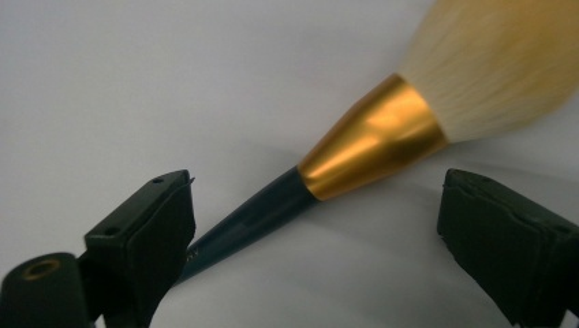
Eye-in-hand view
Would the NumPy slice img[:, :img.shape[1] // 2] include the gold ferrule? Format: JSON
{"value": "no"}
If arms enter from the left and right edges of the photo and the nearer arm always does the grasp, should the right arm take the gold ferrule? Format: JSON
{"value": "yes"}
